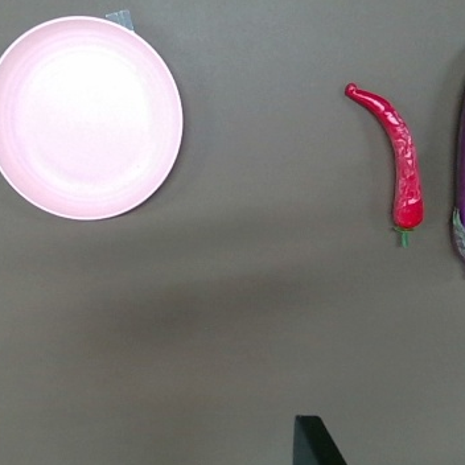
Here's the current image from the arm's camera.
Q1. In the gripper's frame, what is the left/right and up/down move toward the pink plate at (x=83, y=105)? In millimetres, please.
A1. Move 85 millimetres left and 160 millimetres up.

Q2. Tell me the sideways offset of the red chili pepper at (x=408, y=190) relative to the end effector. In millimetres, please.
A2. 246 millimetres right, more or less.

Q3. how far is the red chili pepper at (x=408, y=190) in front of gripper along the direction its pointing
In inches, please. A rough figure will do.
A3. About 14 inches along the axis.

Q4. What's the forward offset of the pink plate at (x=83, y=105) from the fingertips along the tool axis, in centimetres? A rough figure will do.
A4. The pink plate at (x=83, y=105): 37 centimetres.

